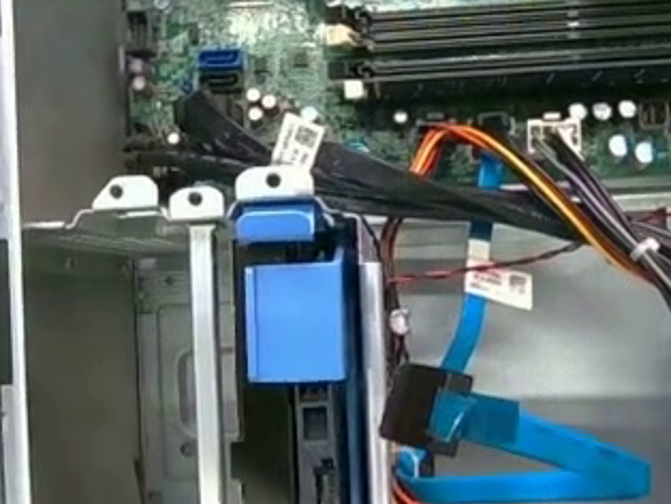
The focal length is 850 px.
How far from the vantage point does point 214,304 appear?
194 millimetres

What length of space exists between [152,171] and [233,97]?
0.045 m

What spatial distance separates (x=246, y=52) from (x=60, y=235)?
0.143 metres

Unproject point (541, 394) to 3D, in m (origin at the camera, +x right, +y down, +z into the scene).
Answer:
(0.082, 0.057, 0.340)

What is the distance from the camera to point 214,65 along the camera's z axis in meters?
0.331

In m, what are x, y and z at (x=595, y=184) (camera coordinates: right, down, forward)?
(0.083, -0.021, 0.275)

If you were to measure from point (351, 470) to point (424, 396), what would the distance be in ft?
0.212

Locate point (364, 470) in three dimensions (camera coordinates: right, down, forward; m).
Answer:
(0.007, 0.051, 0.198)

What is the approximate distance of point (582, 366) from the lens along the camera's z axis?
1.115ft

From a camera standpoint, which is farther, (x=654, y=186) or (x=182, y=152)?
(x=654, y=186)

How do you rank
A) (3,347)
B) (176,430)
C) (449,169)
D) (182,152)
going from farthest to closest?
(176,430) > (449,169) > (182,152) > (3,347)

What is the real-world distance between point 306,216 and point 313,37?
16.8cm

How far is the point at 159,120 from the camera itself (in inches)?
13.24

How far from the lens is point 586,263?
0.342 m

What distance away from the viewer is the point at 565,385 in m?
0.340

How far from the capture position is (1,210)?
0.606 feet

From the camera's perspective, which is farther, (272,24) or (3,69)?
(272,24)

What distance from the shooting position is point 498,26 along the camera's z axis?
322 millimetres

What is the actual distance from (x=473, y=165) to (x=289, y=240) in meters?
0.148

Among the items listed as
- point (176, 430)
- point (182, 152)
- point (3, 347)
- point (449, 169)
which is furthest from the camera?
point (176, 430)

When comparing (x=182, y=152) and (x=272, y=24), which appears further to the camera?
(x=272, y=24)

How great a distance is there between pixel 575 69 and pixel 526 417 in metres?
0.177

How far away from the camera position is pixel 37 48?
0.795ft
